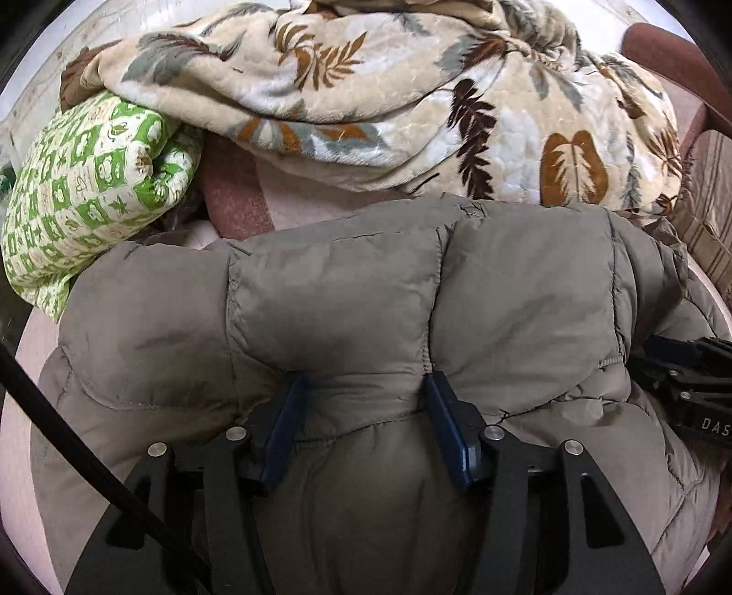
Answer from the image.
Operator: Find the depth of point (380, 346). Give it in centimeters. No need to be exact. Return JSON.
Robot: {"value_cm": 12}
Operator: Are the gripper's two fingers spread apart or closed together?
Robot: Spread apart
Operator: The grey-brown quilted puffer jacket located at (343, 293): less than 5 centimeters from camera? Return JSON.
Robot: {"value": false}
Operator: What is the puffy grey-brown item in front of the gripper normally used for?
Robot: Keeping warm
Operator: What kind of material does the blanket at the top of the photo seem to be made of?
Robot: Soft, plush fabric
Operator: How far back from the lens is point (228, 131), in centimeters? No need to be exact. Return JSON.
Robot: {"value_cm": 19}
